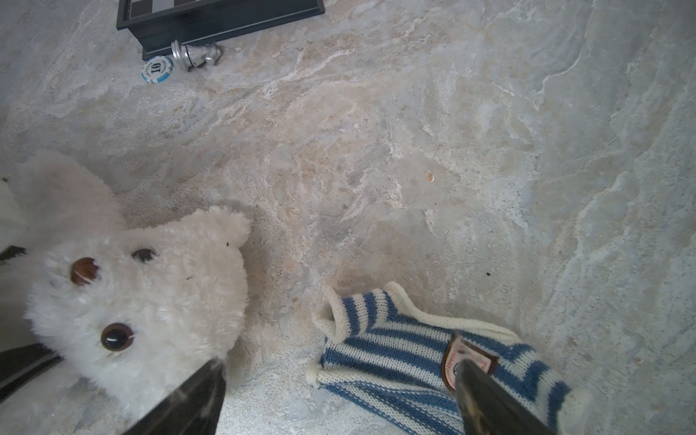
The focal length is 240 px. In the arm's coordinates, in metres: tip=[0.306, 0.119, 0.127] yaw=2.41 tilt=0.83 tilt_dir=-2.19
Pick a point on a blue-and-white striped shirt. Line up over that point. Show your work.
Blue-and-white striped shirt: pixel (398, 357)
Spot straight below the gripper: (347, 352)
Offset right in the picture ≈ 0.040 m
Offset up in the picture ≈ -0.003 m
Picture right, in the arm's axes = (cos(yaw), sin(yaw)) = (cos(2.41), sin(2.41)) = (-0.744, 0.668)
Picture up, in the arm's axes = (-sin(yaw), cos(yaw)) = (-0.668, -0.744)
Move = offset right · picture right + offset up · picture up = 0.040 · (-0.744, 0.668) + (-0.003) · (-0.668, -0.744) = (-0.028, 0.029) m
New position = tip + move = (0.306, 0.119) + (-0.028, 0.029) = (0.278, 0.148) m
Distance to move = √((-0.028)² + 0.029²) = 0.040 m
Lined up before the move (within 0.02 m)? 0.040 ≥ 0.02, so no
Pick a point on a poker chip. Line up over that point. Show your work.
Poker chip: pixel (156, 68)
Spot straight below the gripper: (347, 352)
Offset right in the picture ≈ -0.240 m
Offset up in the picture ≈ 0.315 m
Picture right, in the arm's axes = (cos(yaw), sin(yaw)) = (cos(2.41), sin(2.41)) = (-0.744, 0.668)
Picture up, in the arm's axes = (-sin(yaw), cos(yaw)) = (-0.668, -0.744)
Move = offset right · picture right + offset up · picture up = -0.240 · (-0.744, 0.668) + 0.315 · (-0.668, -0.744) = (-0.032, -0.395) m
New position = tip + move = (0.306, 0.119) + (-0.032, -0.395) = (0.274, -0.276) m
Distance to move = √((-0.032)² + (-0.395)²) = 0.396 m
Lined up before the move (within 0.02 m)? 0.396 ≥ 0.02, so no
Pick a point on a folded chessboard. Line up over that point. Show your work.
Folded chessboard: pixel (211, 15)
Spot straight below the gripper: (347, 352)
Offset right in the picture ≈ -0.158 m
Offset up in the picture ≈ 0.357 m
Picture right, in the arm's axes = (cos(yaw), sin(yaw)) = (cos(2.41), sin(2.41)) = (-0.744, 0.668)
Picture up, in the arm's axes = (-sin(yaw), cos(yaw)) = (-0.668, -0.744)
Move = offset right · picture right + offset up · picture up = -0.158 · (-0.744, 0.668) + 0.357 · (-0.668, -0.744) = (-0.121, -0.371) m
New position = tip + move = (0.306, 0.119) + (-0.121, -0.371) = (0.185, -0.252) m
Distance to move = √((-0.121)² + (-0.371)²) = 0.390 m
Lined up before the move (within 0.02 m)? 0.390 ≥ 0.02, so no
